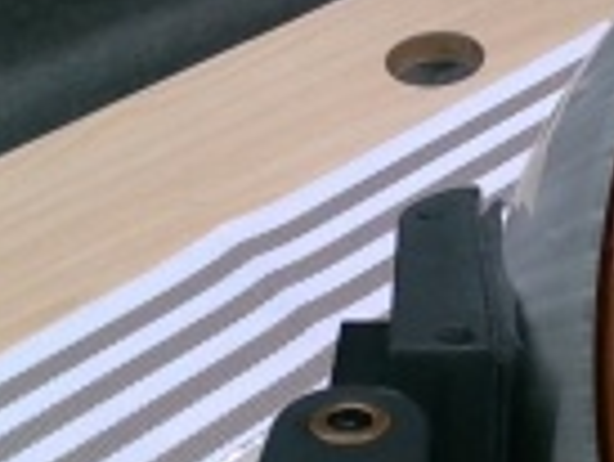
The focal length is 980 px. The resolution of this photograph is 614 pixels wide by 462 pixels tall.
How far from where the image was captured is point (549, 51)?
478mm

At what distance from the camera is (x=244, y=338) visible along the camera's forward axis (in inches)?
14.59

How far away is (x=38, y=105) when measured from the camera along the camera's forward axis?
1.794 metres

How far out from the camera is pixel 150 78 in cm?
180.8

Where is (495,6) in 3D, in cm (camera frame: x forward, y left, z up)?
(51.8, -10.3, 12.1)

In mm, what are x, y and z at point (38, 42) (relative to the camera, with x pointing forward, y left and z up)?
(1956, 507, 363)

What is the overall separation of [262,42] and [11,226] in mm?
166

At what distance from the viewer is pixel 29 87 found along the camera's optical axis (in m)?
1.840

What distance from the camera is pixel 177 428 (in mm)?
346

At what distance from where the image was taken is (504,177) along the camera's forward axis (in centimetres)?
41.3

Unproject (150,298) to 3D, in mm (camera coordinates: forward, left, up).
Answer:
(396, 60, -26)

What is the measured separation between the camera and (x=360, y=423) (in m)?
0.069

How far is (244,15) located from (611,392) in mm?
1916

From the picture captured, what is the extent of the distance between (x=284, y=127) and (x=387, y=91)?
54mm

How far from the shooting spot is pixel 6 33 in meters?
2.003

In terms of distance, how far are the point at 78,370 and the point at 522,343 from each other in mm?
315
